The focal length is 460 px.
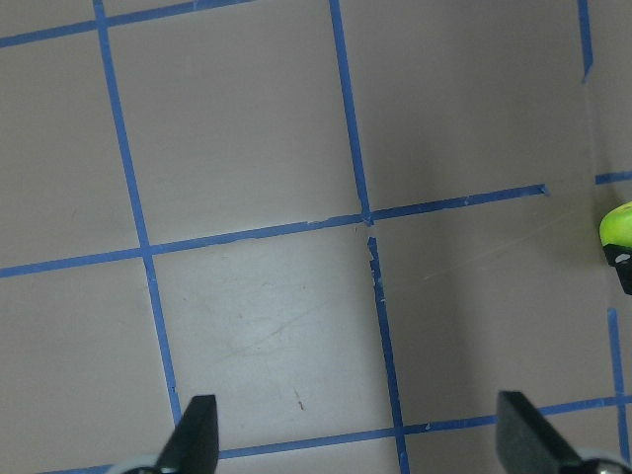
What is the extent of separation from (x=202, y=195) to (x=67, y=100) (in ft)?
0.562

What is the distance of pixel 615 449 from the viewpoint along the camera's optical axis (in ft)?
1.635

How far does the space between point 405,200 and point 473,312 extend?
0.459 ft

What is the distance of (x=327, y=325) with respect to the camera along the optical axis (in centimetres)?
49.4

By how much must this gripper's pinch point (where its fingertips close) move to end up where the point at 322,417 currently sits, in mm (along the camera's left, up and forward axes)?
(8, -139, 344)

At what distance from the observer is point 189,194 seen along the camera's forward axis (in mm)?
484

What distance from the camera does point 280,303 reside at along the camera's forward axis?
0.493 metres

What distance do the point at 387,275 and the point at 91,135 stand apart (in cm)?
34.5

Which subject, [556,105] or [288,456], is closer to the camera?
[556,105]

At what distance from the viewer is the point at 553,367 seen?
0.491 metres

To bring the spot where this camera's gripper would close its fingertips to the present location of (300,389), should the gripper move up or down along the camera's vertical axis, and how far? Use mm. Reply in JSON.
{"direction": "down", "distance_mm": 108}

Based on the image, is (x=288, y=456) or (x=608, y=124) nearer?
(x=608, y=124)

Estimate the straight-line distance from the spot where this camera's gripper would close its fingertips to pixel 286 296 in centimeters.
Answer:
33.5

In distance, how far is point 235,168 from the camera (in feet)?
1.574

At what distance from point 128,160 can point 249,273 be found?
0.173 meters

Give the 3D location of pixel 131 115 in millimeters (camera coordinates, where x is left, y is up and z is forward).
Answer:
(195, 129, 477)

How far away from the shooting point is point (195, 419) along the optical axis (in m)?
0.129

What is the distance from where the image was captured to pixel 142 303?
0.497 metres

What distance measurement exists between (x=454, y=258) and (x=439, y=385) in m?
0.140

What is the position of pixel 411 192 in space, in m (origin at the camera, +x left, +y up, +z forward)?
(-0.097, 0.049, 0.477)

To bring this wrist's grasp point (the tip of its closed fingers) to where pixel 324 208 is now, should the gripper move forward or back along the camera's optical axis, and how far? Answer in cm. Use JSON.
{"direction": "forward", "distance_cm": 32.1}

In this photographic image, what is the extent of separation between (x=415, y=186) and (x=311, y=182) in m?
0.108

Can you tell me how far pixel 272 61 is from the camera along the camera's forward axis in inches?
18.41

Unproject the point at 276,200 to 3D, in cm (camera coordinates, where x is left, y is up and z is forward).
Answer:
(4.4, 4.0, 48.2)

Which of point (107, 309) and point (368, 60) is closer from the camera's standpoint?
point (368, 60)
